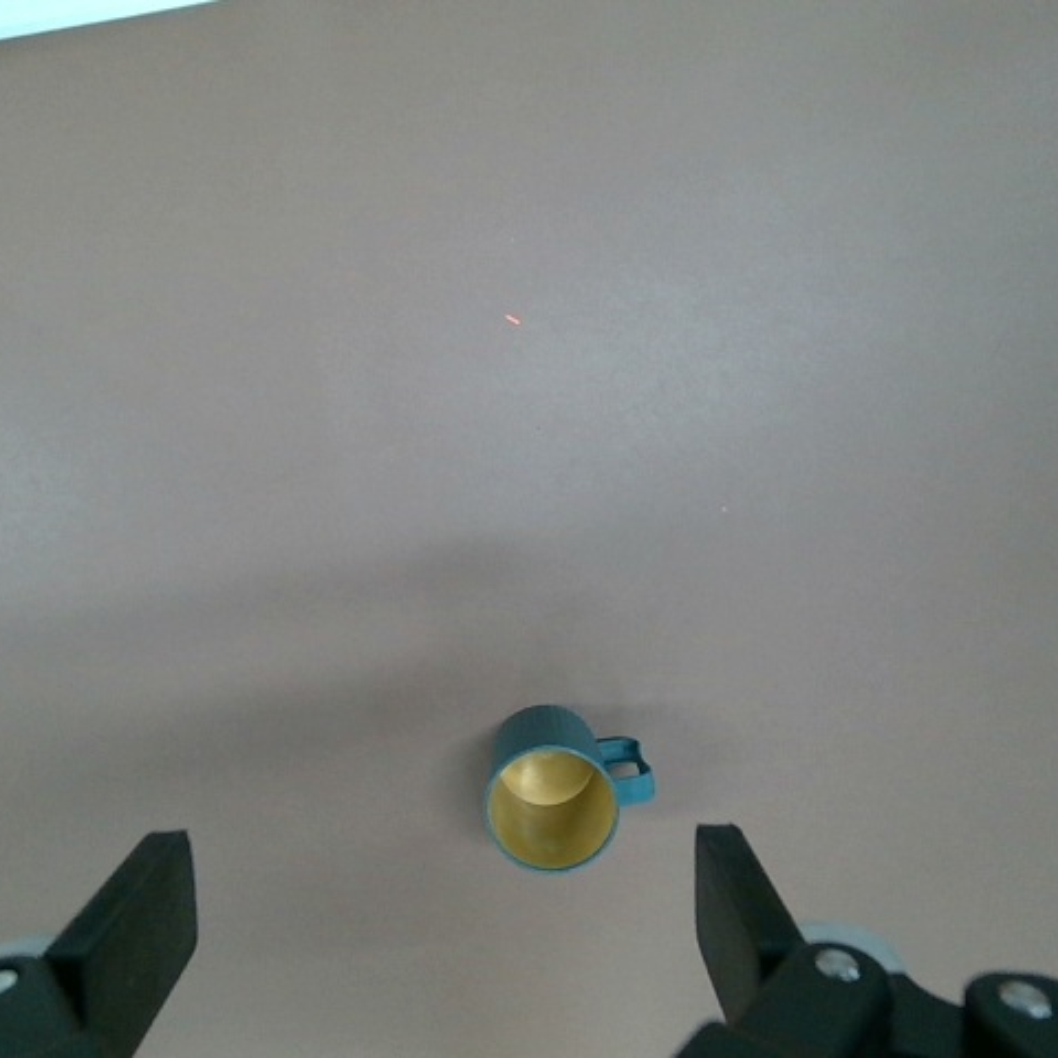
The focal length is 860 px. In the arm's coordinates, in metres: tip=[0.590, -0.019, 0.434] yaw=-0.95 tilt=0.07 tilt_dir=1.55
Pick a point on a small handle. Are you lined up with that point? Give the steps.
Small handle: at (624, 748)
Where the gripper would land: (513, 570)
Error right in the image ≈ 0.076 m
Error up in the image ≈ -0.122 m
Image right, in the arm's axes = (cos(yaw), sin(yaw)) = (cos(-0.95), sin(-0.95)) = (0.582, -0.813)
Image up, in the arm's axes = (-sin(yaw), cos(yaw)) = (0.813, 0.582)
Move = error right · image right + error up · image up = 0.076 · (0.582, -0.813) + (-0.122) · (0.813, 0.582) = (-0.055, -0.133) m
New position = tip + move = (0.590, -0.019) + (-0.055, -0.133) = (0.535, -0.152) m
Length of the move = √((-0.055)² + (-0.133)²) = 0.144 m
Lined up (within 0.02 m)? 0.144 ≥ 0.02, so no
